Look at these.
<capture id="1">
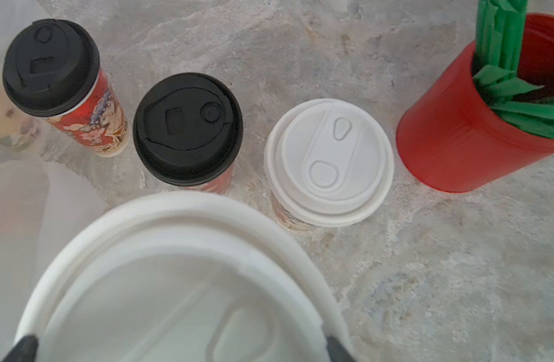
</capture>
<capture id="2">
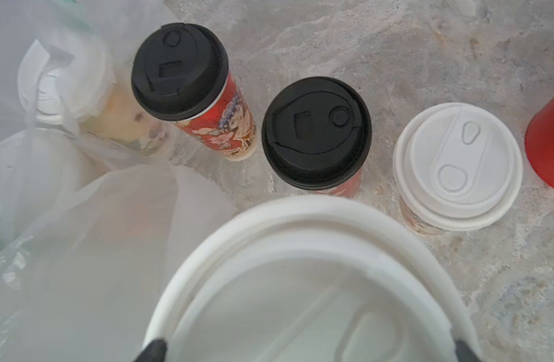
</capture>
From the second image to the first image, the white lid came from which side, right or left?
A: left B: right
B: right

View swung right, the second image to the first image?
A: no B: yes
B: yes

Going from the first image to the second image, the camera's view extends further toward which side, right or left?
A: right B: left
B: left

